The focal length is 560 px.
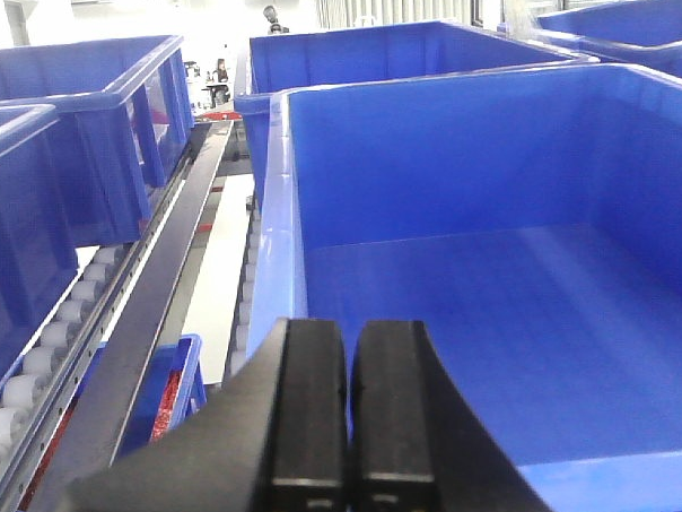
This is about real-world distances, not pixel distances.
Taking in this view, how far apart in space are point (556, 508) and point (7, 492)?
14.67 inches

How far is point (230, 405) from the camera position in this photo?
86mm

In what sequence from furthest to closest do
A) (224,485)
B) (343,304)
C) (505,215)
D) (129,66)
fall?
(129,66), (505,215), (343,304), (224,485)

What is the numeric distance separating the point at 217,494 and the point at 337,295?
0.435 meters

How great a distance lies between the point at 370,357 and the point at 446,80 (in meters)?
0.442

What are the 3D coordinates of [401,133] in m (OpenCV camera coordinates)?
(0.057, -0.114, 0.517)

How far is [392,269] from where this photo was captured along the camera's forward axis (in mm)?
528

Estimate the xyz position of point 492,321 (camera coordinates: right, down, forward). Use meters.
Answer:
(0.122, 0.053, 0.455)

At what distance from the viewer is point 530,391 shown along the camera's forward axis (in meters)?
0.385

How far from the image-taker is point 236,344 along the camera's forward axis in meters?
0.637

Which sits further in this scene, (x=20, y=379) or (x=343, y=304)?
(x=343, y=304)

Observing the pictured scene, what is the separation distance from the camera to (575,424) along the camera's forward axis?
359mm

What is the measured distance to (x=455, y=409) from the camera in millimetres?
90

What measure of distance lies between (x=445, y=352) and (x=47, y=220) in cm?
36.0

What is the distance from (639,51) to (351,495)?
0.654 metres

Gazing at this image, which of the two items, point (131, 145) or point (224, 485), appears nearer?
point (224, 485)

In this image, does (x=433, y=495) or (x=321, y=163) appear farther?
(x=321, y=163)

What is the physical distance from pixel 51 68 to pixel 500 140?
726 mm

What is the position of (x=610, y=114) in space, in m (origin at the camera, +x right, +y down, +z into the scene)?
(0.245, -0.129, 0.511)

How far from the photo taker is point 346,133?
0.514m

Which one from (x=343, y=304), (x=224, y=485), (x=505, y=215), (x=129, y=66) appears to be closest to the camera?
(x=224, y=485)

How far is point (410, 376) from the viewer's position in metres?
0.097

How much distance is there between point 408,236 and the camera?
571mm
